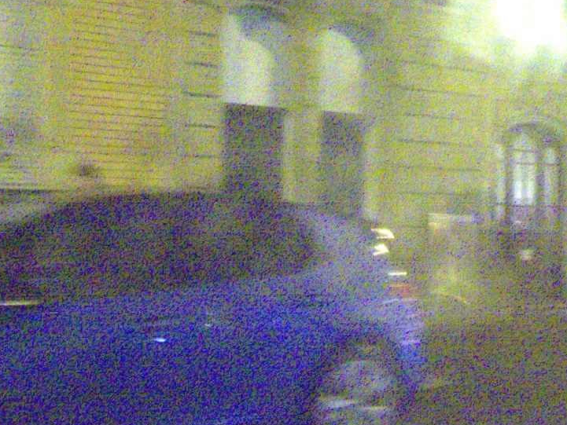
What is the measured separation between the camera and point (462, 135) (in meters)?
10.0

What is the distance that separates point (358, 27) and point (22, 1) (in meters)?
4.01

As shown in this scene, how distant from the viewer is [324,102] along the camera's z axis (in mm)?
9279

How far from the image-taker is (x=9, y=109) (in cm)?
745

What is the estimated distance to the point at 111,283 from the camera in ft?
12.7

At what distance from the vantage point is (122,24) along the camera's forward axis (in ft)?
25.5

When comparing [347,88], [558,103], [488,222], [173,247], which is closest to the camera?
[173,247]

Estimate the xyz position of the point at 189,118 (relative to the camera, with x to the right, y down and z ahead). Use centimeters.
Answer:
(-99, -95, 810)

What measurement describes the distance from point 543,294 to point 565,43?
3.54 metres

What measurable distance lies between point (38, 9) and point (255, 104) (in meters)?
2.62

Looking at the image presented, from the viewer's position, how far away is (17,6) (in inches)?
294

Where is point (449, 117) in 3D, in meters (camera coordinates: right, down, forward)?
(2.12, -1.18, 9.91)

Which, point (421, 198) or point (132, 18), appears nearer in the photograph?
point (132, 18)

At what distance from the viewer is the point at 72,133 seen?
7513 millimetres

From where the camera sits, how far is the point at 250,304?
13.5 ft

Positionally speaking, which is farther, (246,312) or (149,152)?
(149,152)

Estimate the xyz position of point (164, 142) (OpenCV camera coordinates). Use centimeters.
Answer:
(-123, -70, 800)

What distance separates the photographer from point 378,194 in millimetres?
9598

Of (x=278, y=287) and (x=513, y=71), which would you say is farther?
(x=513, y=71)

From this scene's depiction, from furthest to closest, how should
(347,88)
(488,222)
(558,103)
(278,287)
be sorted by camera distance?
(558,103)
(488,222)
(347,88)
(278,287)

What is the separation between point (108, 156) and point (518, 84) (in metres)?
5.99

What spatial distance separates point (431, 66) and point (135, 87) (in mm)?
3911

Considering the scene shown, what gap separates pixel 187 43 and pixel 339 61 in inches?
83.7
